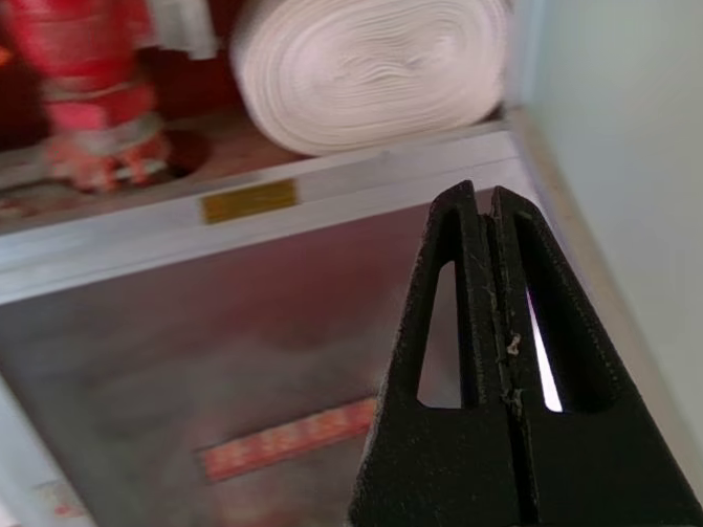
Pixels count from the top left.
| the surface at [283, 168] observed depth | 0.69 m. |
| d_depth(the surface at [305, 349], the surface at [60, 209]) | 0.17 m. |
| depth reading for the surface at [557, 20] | 0.58 m. |
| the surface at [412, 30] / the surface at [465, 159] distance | 0.15 m. |
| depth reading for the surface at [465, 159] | 0.73 m. |
